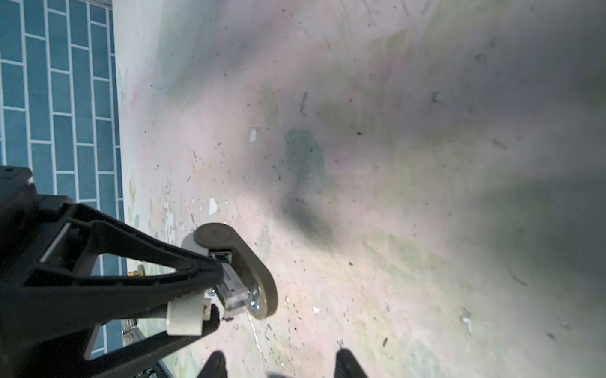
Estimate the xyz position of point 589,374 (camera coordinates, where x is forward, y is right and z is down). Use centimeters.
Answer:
(10.3, 9.4, 5.8)

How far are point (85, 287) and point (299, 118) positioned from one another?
0.496ft

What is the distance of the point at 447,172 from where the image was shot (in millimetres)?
133

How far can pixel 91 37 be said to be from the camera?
671 mm

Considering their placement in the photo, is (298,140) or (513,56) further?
(298,140)

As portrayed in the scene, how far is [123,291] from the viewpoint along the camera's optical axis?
9.6 centimetres

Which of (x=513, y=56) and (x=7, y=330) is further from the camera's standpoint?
(x=513, y=56)

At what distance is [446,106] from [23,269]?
0.169 meters

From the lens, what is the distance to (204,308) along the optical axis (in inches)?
5.10

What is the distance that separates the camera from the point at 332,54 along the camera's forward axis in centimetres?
17.8

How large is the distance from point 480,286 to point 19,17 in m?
0.906

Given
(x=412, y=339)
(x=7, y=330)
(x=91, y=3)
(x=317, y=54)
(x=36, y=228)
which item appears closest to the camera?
(x=7, y=330)

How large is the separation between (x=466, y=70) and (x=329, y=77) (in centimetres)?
7.5

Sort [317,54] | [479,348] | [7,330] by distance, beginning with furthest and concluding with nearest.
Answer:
[317,54] > [479,348] > [7,330]

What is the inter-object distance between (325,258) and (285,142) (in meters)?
0.082

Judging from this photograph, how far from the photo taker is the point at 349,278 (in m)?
0.172

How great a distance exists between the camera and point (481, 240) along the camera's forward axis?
0.408 ft

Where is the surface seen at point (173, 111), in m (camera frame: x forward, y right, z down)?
(0.380, -0.176, -0.097)

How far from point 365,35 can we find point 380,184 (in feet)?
0.247

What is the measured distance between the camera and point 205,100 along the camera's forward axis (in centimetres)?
30.4

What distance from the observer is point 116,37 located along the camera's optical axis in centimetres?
64.2

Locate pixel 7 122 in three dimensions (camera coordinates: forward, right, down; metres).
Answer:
(0.555, -0.623, -0.133)

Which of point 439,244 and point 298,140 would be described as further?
point 298,140
